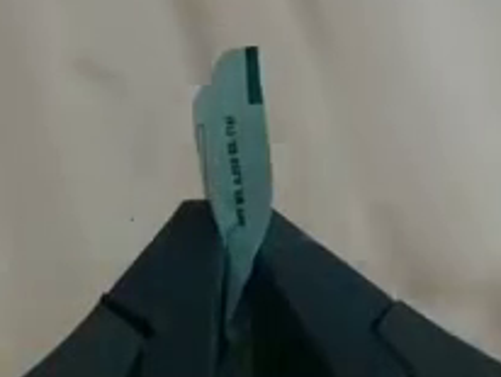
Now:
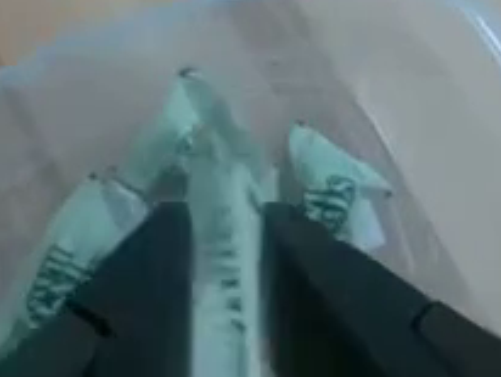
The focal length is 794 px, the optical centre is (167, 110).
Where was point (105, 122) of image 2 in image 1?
out of view
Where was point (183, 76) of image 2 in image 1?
out of view
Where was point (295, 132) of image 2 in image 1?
out of view
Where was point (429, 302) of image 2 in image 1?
on the gripper
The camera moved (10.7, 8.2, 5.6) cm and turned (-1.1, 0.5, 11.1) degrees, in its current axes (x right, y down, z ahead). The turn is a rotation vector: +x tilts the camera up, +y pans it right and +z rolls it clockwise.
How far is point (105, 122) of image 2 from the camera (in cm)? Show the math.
Same point in image 1: out of view, so can't triangulate
Depth ≈ 19.2 cm
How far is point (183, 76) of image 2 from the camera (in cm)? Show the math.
Same point in image 1: out of view, so can't triangulate
Depth ≈ 18.9 cm
